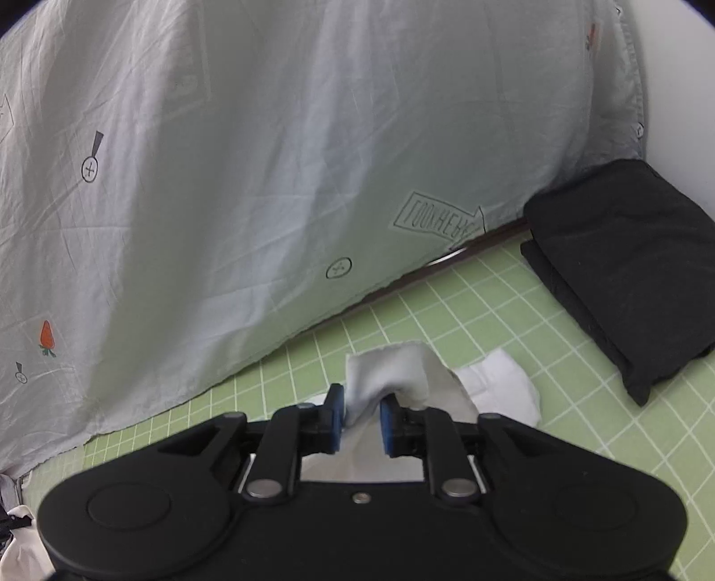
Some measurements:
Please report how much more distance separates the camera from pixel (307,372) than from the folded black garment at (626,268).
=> 10.8 cm.
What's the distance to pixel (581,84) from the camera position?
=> 26.6 cm.
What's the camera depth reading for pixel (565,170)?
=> 33.8 cm.
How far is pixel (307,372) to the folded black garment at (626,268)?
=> 36.1 cm.
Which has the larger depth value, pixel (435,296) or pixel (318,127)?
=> Pixel (435,296).
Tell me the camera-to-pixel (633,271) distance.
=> 25.0 cm.
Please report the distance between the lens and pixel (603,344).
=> 24.6 cm.
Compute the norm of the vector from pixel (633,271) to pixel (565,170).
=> 16.5 cm.
